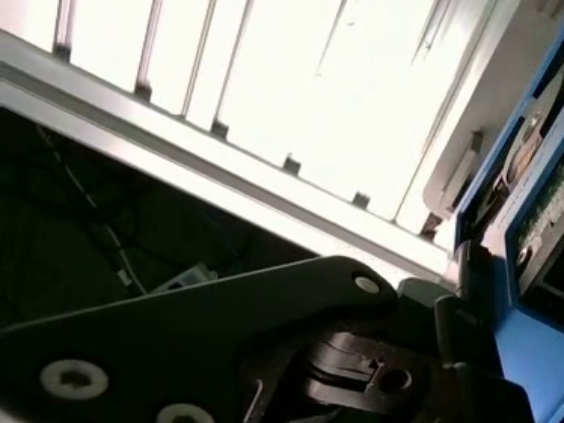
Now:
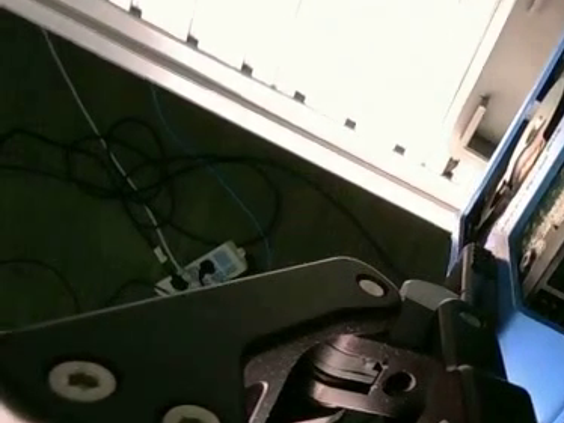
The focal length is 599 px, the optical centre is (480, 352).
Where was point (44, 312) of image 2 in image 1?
out of view
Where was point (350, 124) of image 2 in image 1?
[292, 168]
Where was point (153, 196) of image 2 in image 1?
[114, 214]
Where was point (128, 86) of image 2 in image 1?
hidden
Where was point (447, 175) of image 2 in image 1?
[427, 234]
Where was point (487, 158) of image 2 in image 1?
hidden
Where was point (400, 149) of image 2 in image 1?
[362, 202]
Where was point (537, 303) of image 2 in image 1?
moved
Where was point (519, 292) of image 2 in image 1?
moved
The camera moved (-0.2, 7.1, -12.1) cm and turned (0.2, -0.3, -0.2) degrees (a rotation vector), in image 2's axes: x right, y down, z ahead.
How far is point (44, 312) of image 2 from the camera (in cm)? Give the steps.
Same point in image 1: out of view, so can't triangulate
Estimated depth ≈ 144.9 cm
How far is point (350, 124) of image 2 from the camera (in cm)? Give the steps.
Same point in image 1: (292, 168)
Lens distortion: small
With the camera's turn undone = (292, 168) rotated by (-0.2, 0.3, 0.2) degrees = (296, 170)
Shift in x = 296 − 350 = -54 px
Pixels from centre = 296 − 480 = -184 px
Depth = (focal length × move right − pixels from centre × move ahead) ÷ shift = (599 × (-0.2) − (-184) × (-12.1)) ÷ (-54) = (-119.8 − 2226.4) ÷ (-54) = -2346.2 ÷ (-54) = 43.4 cm
